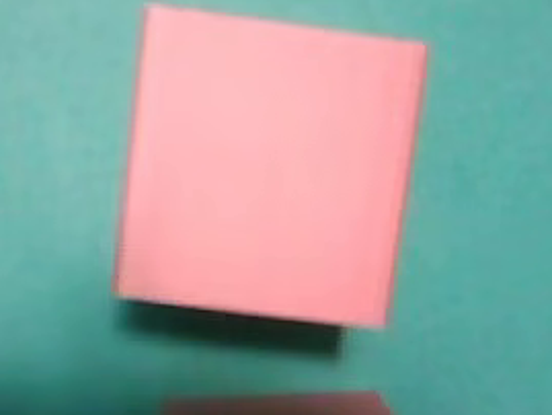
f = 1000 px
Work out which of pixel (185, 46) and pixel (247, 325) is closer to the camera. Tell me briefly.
Pixel (185, 46), by the look of it.
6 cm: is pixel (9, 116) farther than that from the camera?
yes
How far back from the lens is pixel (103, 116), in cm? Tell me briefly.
That's 13.4 cm.
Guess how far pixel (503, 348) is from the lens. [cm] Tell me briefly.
14.1 cm, roughly.
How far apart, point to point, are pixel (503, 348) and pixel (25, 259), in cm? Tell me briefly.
Roughly 6.7 cm.
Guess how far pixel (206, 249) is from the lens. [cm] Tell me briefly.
The camera is 10.9 cm from pixel (206, 249).
